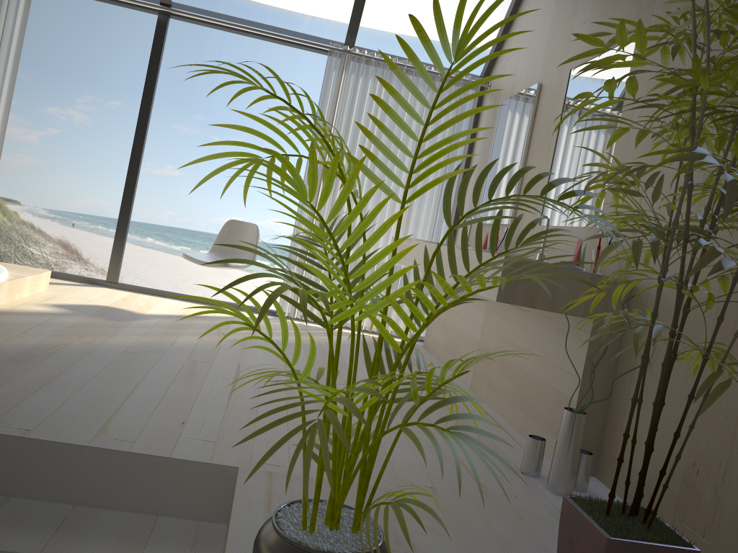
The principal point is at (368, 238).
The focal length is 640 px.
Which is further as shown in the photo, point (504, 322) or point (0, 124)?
point (0, 124)

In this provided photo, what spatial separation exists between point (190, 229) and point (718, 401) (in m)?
13.8

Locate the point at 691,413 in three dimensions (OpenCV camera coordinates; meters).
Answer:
(1.02, 0.55, 2.01)

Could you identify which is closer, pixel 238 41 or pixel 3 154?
pixel 3 154

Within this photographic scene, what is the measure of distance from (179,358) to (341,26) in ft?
43.3

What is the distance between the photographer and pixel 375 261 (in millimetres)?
1072

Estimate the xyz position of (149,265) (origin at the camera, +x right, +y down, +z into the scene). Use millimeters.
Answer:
(-4979, 615, 14475)

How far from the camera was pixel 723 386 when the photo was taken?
1.17 meters

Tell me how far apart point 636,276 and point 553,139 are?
1249mm

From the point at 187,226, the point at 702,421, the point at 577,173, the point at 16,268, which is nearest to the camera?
the point at 702,421

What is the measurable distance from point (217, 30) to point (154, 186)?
12.6ft

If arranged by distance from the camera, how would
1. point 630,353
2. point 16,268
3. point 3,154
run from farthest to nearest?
point 3,154, point 16,268, point 630,353

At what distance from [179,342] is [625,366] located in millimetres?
2192

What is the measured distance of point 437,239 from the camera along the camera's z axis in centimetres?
489

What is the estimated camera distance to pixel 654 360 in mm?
2250

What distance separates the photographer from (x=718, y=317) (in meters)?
1.28

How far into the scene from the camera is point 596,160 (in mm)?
2976

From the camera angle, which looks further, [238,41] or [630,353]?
[238,41]

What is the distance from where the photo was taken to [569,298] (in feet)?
7.98

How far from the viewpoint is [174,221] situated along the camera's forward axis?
14.6 meters

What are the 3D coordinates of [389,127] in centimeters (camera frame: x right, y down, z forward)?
(16, -84, 484)

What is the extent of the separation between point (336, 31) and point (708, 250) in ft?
48.6

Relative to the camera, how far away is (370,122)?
4.81 m
